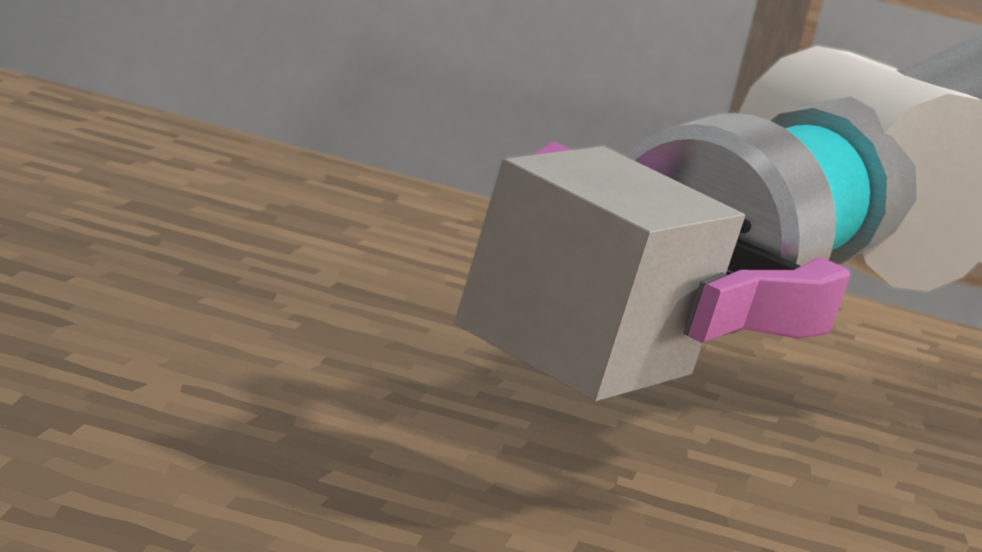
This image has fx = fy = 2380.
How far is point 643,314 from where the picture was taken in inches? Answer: Approximately 29 in
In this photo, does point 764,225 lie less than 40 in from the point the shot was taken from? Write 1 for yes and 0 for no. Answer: 1
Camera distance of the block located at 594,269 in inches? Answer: Approximately 29 in
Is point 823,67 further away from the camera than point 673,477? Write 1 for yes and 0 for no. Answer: 1
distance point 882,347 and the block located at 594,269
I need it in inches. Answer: Approximately 18 in
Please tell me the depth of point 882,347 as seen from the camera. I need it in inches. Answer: Approximately 46 in
